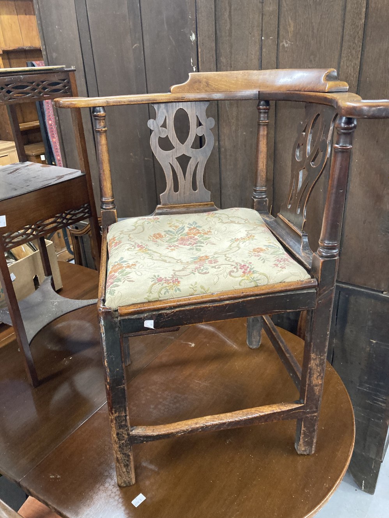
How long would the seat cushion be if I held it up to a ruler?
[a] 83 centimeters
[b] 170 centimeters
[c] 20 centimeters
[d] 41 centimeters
d
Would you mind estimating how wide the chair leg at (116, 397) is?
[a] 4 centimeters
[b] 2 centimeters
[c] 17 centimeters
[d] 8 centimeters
a
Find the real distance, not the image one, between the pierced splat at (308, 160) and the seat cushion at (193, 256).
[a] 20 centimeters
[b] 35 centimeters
b
